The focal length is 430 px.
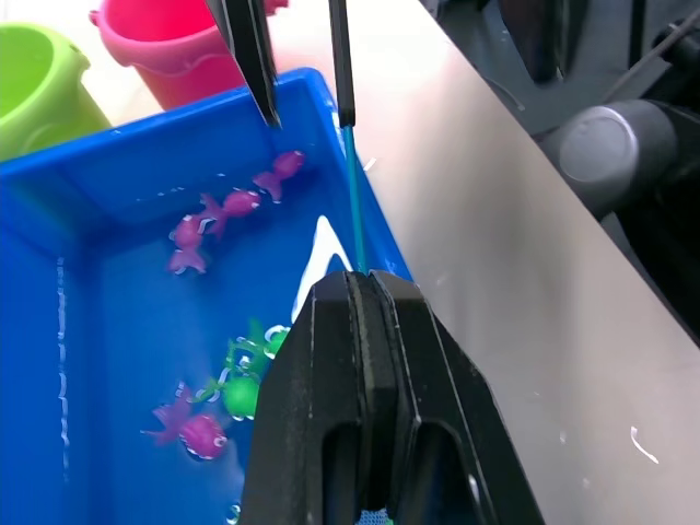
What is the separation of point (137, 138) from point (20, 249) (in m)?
0.085

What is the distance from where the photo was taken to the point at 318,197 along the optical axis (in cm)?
26.2

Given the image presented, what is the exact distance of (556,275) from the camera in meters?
0.240

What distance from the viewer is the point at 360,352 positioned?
0.063 metres

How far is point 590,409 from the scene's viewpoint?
0.672ft

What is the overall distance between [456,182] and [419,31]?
0.175 meters

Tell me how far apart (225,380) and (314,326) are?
0.159 m

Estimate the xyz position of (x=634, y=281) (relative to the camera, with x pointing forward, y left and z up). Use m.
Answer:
(0.232, -0.159, -0.011)

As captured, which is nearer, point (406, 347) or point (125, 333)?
point (406, 347)

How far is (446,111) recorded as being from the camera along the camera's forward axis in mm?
316

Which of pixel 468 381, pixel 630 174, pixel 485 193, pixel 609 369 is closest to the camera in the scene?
pixel 468 381

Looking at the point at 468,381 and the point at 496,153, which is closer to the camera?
the point at 468,381

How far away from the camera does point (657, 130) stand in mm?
373

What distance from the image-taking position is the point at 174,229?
259 millimetres

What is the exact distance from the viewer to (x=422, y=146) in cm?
29.8

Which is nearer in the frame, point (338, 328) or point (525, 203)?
point (338, 328)

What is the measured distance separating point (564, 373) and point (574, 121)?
0.896 ft

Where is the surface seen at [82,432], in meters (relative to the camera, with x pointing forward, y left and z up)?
(0.207, 0.127, -0.082)

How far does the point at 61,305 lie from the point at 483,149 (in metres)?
0.278

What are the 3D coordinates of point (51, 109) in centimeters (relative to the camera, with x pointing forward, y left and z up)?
(23.5, 16.1, 8.4)

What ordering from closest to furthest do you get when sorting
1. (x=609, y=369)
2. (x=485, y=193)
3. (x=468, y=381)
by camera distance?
1. (x=468, y=381)
2. (x=609, y=369)
3. (x=485, y=193)

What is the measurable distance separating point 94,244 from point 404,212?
0.190m

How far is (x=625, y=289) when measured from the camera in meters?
0.231
